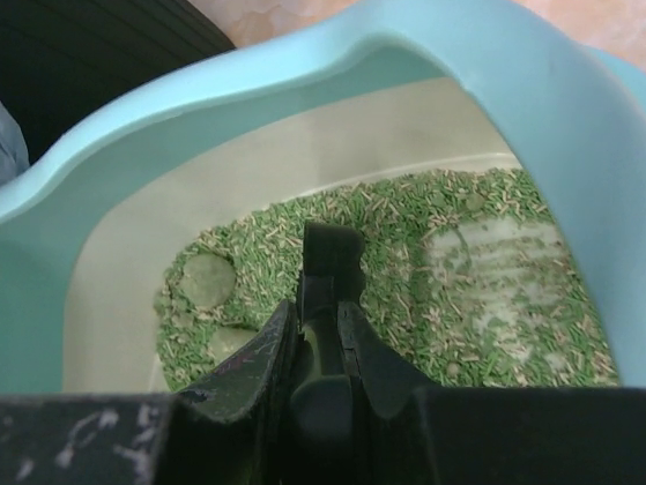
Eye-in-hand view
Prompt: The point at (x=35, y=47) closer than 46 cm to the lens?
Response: yes

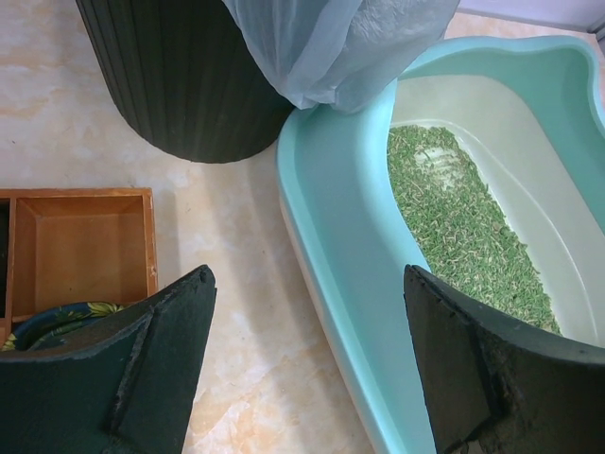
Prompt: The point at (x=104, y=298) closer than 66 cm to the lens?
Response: yes

